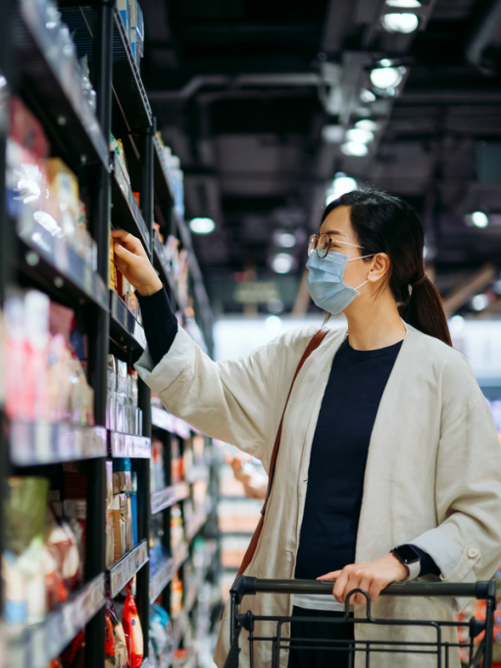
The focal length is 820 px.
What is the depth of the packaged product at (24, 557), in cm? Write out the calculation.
Endpoints: (26, 475), (22, 623)
Actual size: about 25.2 cm
Apparent size = sqrt((26 - 22)^2 + (623 - 475)^2) = 148 px
Depth = focal length * actual size / apparent size = 820 * 25.2 / 148 = 139.6 cm
